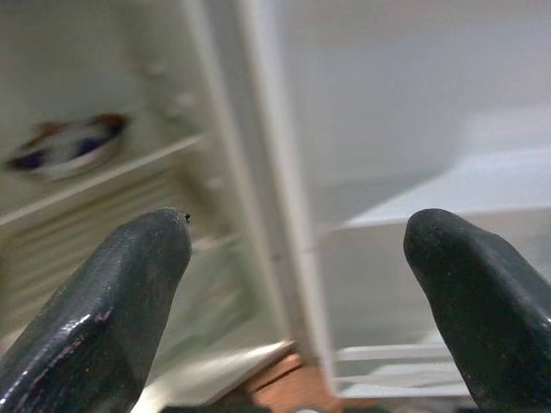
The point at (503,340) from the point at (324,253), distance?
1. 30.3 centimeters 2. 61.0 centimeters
1.
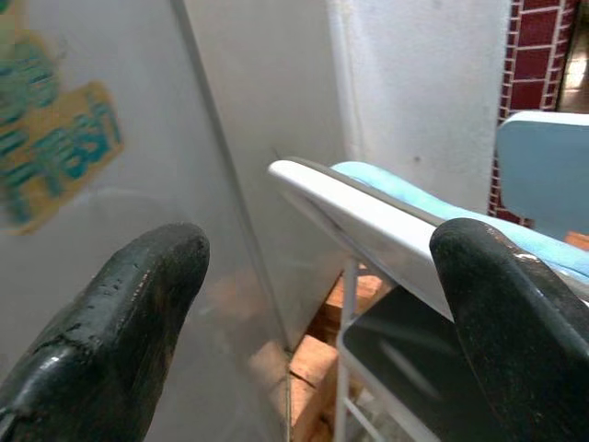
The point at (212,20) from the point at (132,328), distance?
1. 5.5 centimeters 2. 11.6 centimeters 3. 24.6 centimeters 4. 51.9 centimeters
4.
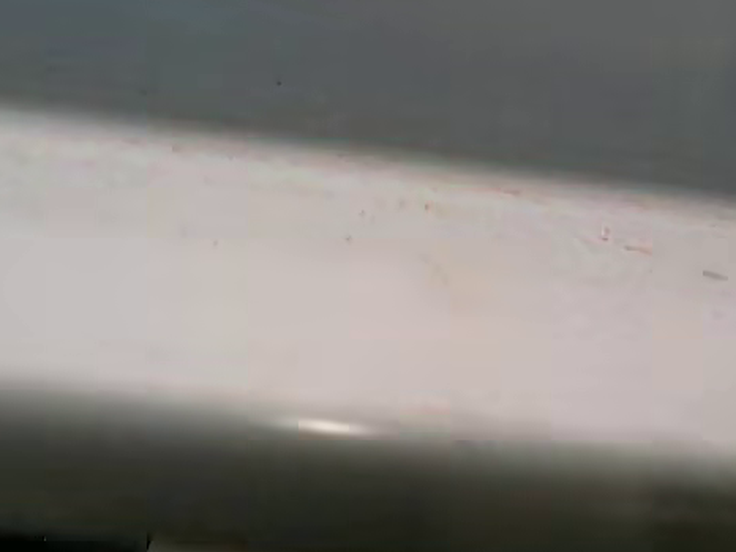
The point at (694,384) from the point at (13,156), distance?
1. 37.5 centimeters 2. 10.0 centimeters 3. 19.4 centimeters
2.
